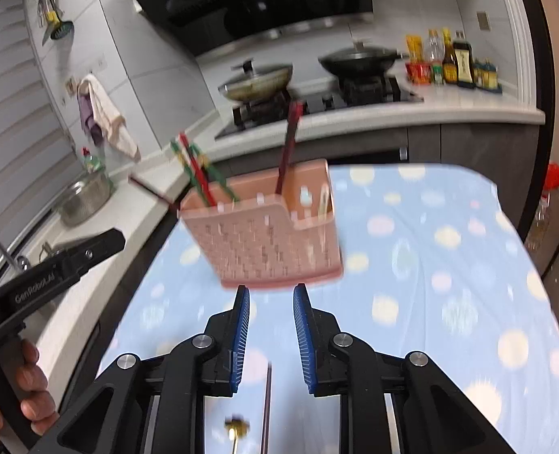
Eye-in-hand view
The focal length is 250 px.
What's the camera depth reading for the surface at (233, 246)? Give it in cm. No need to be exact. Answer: The camera depth at the surface at (233, 246) is 30 centimeters.
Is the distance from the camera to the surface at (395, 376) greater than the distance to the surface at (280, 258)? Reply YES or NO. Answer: NO
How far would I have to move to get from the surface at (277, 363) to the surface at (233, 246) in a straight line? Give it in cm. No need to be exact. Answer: The 3D distance between the surface at (277, 363) and the surface at (233, 246) comes to 15 centimeters.
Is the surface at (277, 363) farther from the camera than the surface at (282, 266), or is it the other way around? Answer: Between the surface at (282, 266) and the surface at (277, 363), the one that lies farther from the camera is the surface at (282, 266).
